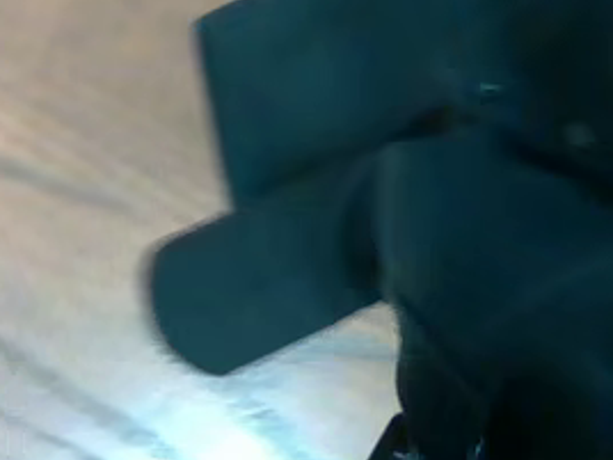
Depth estimate for the surface at (392, 65), please.
A) 7.1 cm
B) 29.2 cm
C) 18.2 cm
D) 11.3 cm
B
Where along the depth axis is the surface at (133, 378), counting from the camera?
A) 57.1 cm
B) 30.0 cm
C) 108.9 cm
D) 207.5 cm
B
Could you work out the distance between the surface at (133, 378) and the surface at (46, 241)?
A) 3.9 cm
B) 10.2 cm
C) 6.3 cm
C
